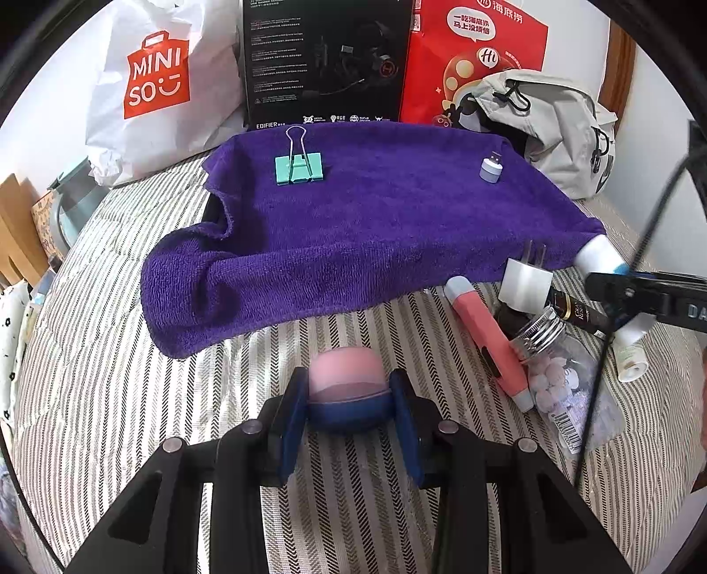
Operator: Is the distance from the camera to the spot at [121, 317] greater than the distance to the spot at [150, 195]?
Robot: no
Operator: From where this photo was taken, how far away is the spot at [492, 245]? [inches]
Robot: 5.5 inches
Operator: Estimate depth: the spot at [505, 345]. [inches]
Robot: 5.0 inches
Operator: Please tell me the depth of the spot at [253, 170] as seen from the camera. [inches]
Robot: 8.8 inches
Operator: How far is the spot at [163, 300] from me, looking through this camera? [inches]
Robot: 4.1 inches
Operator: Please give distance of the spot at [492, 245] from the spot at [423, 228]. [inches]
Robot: 2.4 inches
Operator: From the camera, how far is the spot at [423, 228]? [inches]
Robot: 7.5 inches
